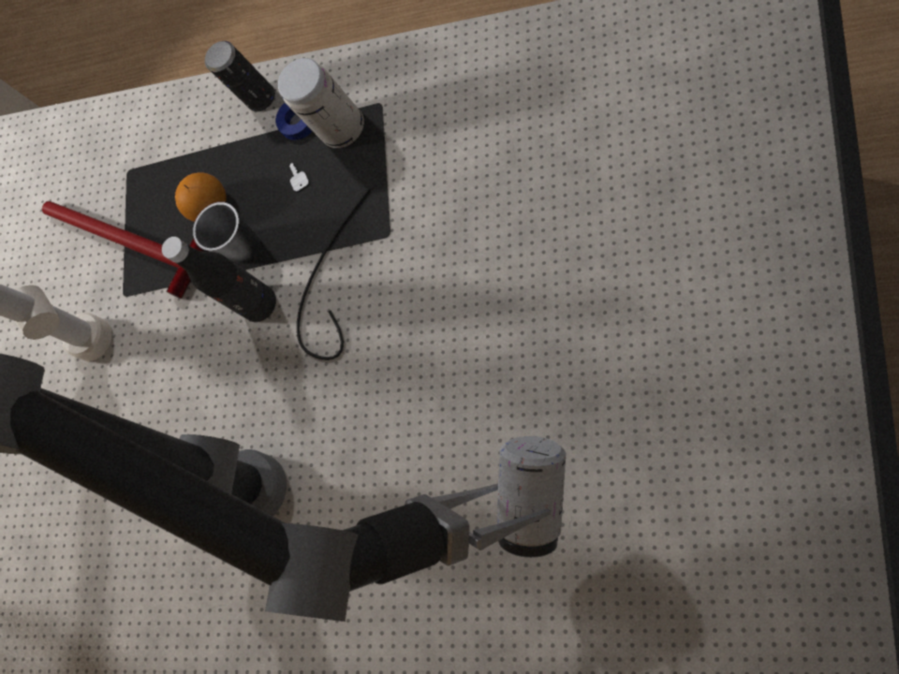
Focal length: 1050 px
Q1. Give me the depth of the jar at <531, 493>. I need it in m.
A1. 1.19

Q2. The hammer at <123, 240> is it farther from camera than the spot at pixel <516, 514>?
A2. Yes

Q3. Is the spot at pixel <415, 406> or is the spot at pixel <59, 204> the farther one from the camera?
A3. spot at pixel <59, 204>

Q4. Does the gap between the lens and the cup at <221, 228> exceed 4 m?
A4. No

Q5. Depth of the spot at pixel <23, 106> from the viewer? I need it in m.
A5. 2.80

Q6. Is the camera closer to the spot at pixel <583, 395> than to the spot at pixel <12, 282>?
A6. Yes

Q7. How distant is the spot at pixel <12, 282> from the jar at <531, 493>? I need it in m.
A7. 1.06

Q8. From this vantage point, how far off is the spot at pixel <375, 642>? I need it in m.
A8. 1.38

